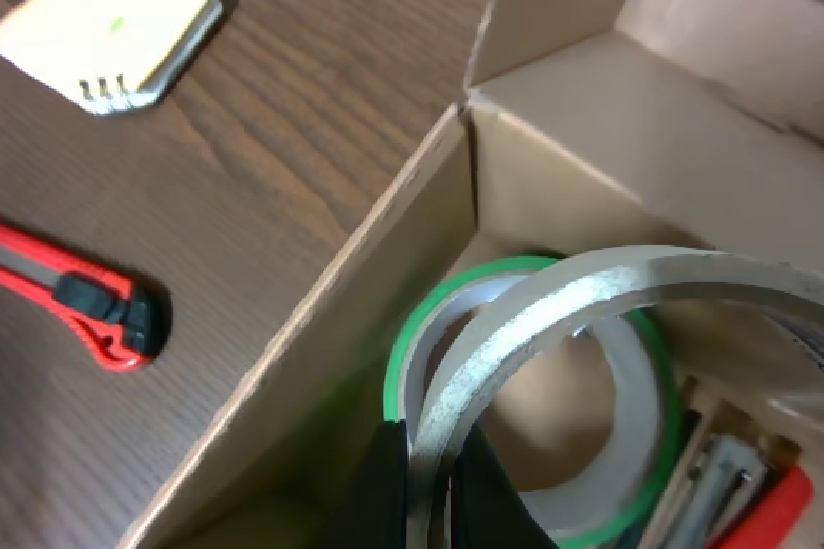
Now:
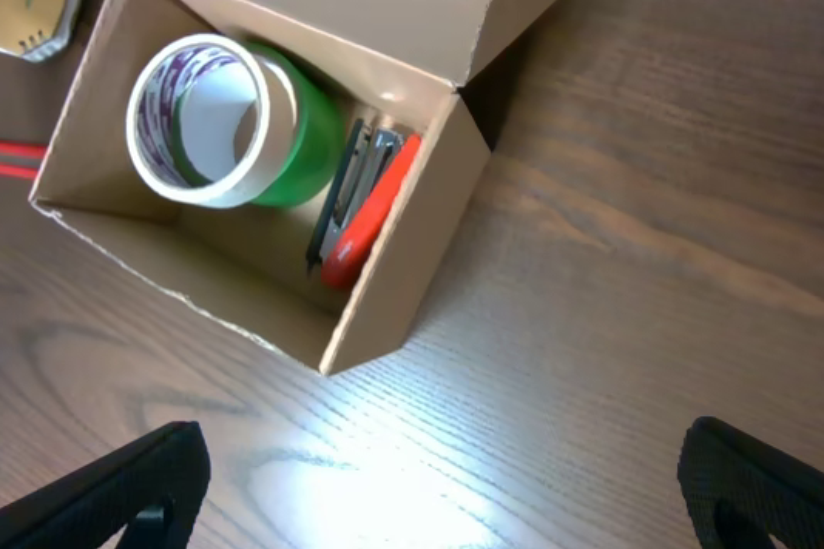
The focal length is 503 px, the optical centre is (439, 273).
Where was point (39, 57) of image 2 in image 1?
[105, 110]
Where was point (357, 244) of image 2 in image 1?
out of view
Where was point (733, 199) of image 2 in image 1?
out of view
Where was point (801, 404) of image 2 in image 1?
out of view
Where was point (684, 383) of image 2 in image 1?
out of view
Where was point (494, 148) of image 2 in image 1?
out of view
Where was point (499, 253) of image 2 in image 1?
out of view
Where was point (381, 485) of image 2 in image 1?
out of view
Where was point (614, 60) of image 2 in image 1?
out of view
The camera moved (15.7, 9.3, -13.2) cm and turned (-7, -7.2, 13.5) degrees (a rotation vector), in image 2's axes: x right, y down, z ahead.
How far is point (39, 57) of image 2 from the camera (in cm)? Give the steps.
Same point in image 1: (105, 110)
Lens distortion: small
Corrected for the turn = (105, 110) rotated by (7, 7.2, -13.5) degrees = (145, 129)
Disparity in x = 145 - 39 = 106 px
Pixels from centre = 145 - 439 = -294 px
Depth = (focal length × move right - pixels from centre × move ahead) / disparity = (503 × 15.7 - (-294) × (-13.2)) / 106 = (7897.1 - 3880.8) / 106 = 4016.3 / 106 = 37.9 cm
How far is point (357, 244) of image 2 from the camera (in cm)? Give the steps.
Same point in image 1: out of view, so can't triangulate
Depth by eye ≈ 28.6 cm
